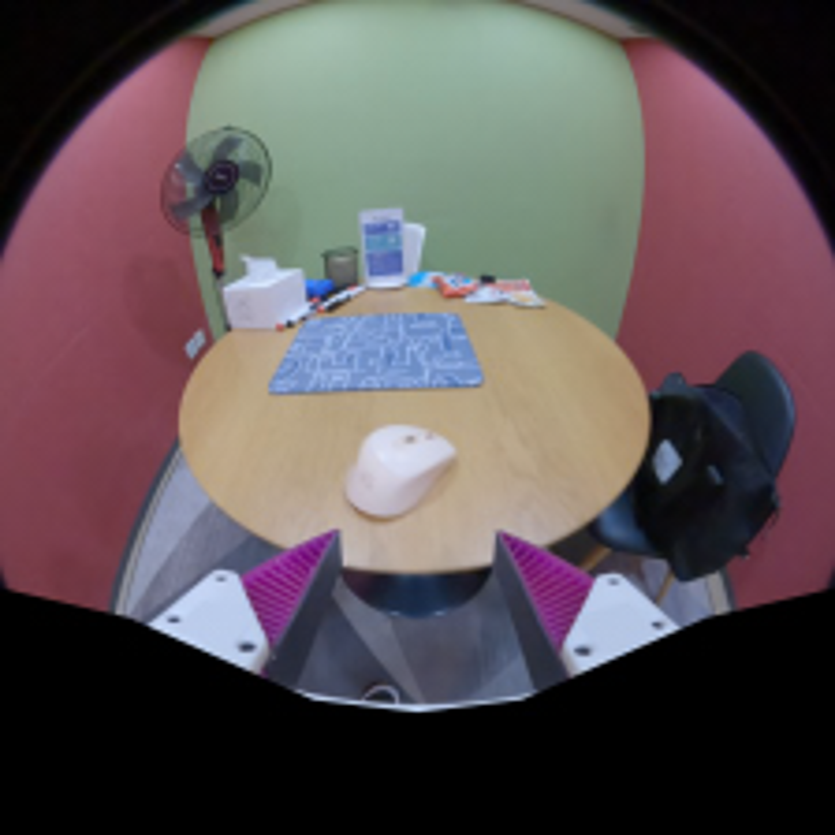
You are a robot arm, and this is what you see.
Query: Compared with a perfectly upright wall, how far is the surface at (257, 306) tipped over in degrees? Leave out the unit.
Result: 1
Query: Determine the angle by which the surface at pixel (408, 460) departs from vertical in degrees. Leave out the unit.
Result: 70
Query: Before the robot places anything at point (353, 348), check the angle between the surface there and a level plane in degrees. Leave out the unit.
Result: 1
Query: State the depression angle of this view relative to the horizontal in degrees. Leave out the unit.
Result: 41
